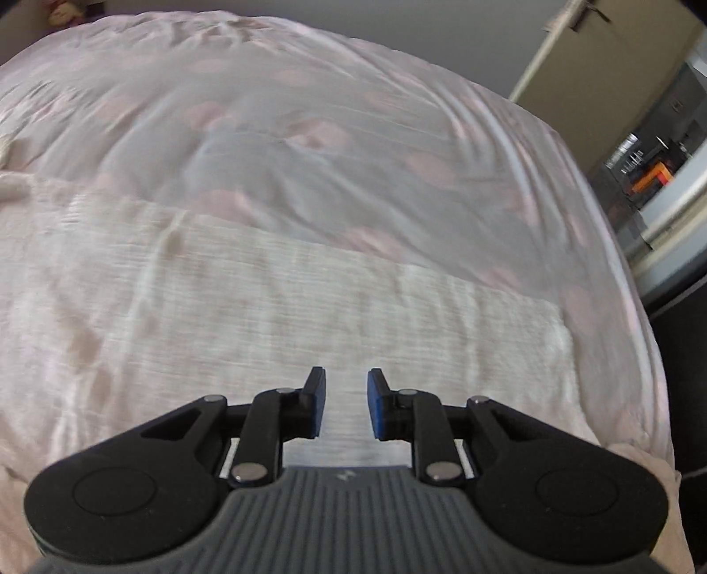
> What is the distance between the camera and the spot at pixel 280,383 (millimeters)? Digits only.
222
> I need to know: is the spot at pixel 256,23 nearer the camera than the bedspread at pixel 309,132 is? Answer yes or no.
No.
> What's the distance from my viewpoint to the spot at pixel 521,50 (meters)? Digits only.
1.019
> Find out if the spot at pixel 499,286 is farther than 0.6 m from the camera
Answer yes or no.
No.
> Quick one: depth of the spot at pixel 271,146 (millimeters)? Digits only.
326
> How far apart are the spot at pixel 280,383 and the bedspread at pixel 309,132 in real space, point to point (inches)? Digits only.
11.3
